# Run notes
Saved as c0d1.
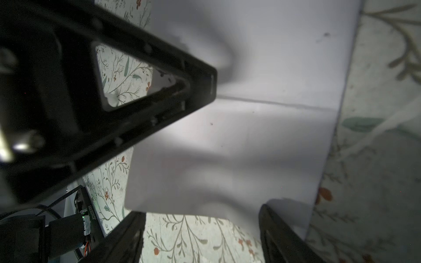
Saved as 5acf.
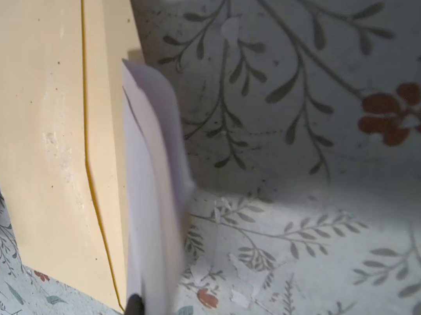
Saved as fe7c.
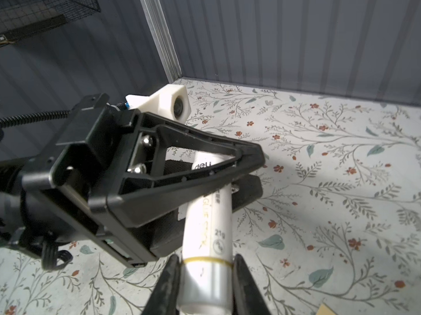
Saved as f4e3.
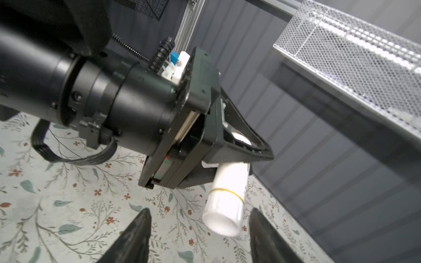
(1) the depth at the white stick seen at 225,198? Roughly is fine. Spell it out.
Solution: Eleven centimetres
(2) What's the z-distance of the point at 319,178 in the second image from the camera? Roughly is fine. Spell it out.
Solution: Eleven centimetres
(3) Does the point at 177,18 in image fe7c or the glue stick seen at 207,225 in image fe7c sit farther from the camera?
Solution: The point at 177,18 in image fe7c
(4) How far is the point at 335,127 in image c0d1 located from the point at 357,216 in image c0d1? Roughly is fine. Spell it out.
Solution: Four centimetres
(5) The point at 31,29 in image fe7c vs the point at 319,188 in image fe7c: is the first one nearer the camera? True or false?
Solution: False
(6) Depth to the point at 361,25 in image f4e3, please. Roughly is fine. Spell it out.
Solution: Thirty-two centimetres
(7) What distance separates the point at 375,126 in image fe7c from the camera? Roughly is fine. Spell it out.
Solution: Thirty-six centimetres
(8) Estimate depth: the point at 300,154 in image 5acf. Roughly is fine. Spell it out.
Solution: Eleven centimetres
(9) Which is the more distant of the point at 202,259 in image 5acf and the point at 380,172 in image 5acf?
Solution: The point at 202,259 in image 5acf
